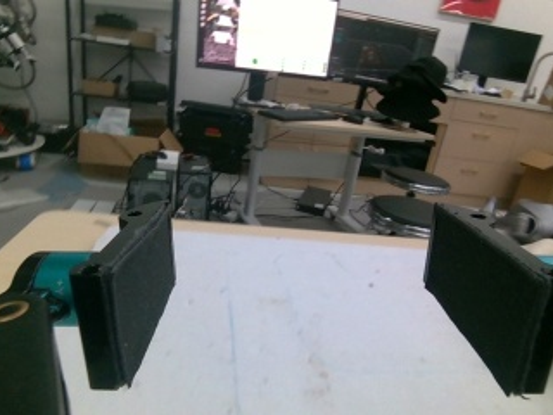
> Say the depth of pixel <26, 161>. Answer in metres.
2.30
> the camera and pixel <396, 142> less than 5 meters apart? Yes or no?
Yes.
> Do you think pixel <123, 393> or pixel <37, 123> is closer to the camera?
pixel <123, 393>
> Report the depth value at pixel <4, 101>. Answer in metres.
2.63
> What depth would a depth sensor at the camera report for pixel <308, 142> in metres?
2.68
